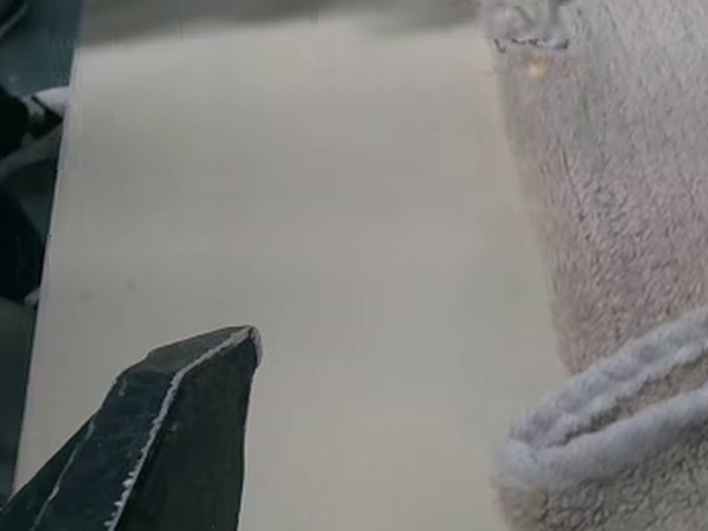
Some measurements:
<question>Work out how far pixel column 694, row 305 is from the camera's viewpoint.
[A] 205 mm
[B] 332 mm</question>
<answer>[A] 205 mm</answer>
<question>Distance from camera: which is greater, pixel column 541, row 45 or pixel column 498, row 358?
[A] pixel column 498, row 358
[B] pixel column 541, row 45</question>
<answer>[B] pixel column 541, row 45</answer>
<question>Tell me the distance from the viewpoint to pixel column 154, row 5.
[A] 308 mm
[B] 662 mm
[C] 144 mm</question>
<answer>[A] 308 mm</answer>
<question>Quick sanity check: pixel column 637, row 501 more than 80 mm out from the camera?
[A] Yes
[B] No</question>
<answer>[A] Yes</answer>
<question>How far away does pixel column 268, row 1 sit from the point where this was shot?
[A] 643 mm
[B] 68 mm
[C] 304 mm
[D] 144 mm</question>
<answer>[C] 304 mm</answer>
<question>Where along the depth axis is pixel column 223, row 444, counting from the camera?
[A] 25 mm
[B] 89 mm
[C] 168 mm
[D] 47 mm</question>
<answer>[B] 89 mm</answer>
